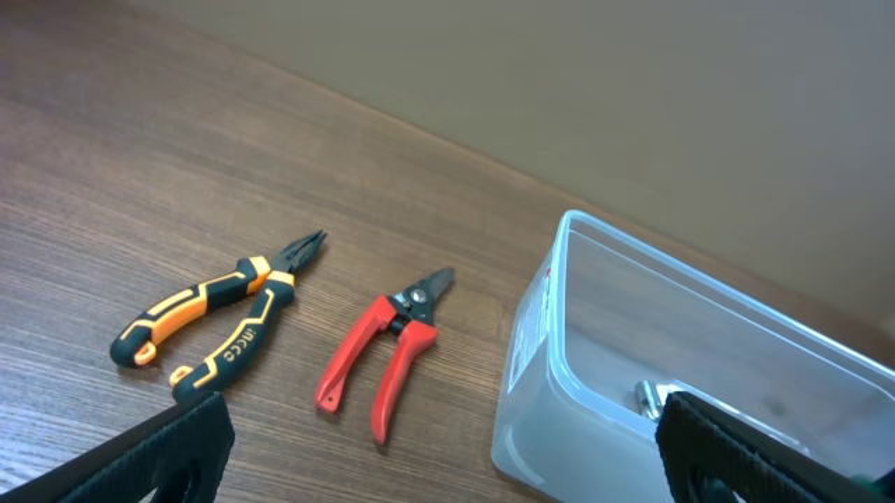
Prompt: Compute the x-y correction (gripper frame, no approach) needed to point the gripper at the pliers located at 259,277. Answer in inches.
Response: The gripper should go 4.7in left and 2.7in down.

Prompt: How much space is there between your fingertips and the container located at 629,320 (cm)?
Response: I'd put it at 31.0cm.

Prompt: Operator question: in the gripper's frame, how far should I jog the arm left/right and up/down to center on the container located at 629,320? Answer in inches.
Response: Move 5.8in right and 5.5in down.

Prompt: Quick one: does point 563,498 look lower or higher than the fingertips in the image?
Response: Point 563,498 is lower in the image.

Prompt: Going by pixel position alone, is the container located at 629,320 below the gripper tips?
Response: No.

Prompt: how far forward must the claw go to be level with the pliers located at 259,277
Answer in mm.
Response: The pliers located at 259,277: 180mm.

